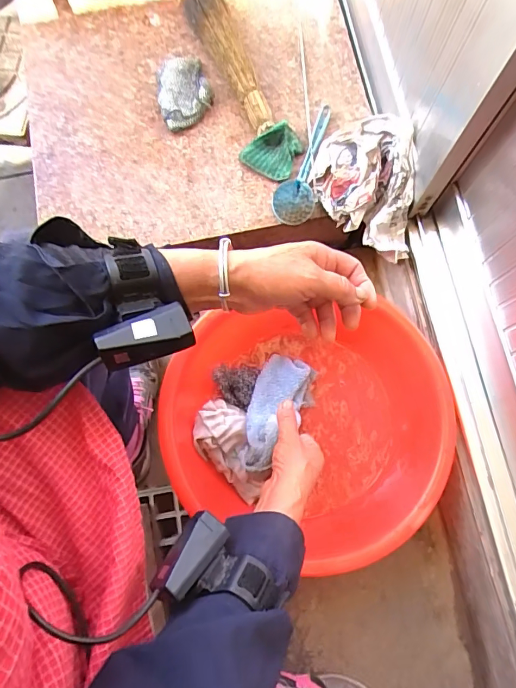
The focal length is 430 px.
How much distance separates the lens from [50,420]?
0.382 m

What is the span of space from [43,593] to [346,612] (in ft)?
1.370

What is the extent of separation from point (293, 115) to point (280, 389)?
0.412 metres

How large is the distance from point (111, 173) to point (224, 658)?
0.612 meters

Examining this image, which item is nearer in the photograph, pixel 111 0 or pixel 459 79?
pixel 459 79

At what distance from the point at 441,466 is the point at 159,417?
0.357 m

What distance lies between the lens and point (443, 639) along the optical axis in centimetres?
58.8

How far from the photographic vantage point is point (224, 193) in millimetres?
629

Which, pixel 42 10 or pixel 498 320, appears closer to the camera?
pixel 498 320

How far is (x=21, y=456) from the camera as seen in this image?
0.369 m

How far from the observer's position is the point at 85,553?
14.71 inches

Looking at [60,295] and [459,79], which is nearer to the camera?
[60,295]

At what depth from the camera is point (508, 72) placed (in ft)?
1.214

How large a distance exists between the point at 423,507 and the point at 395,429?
0.123 meters

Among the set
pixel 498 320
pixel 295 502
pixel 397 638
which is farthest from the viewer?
pixel 397 638

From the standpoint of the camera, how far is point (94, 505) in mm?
382

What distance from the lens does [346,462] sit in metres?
0.622

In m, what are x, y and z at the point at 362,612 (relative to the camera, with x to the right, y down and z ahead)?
(0.141, 0.363, 0.586)

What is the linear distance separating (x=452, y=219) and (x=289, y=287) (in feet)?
1.211

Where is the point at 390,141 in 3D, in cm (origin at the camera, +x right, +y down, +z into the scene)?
(17.3, -26.5, 56.5)

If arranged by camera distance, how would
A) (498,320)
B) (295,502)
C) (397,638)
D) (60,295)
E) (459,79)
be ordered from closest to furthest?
(60,295)
(295,502)
(459,79)
(498,320)
(397,638)

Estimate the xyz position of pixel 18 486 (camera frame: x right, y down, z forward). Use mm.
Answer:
(-205, 121, 369)

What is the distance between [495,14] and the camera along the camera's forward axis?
0.381 meters
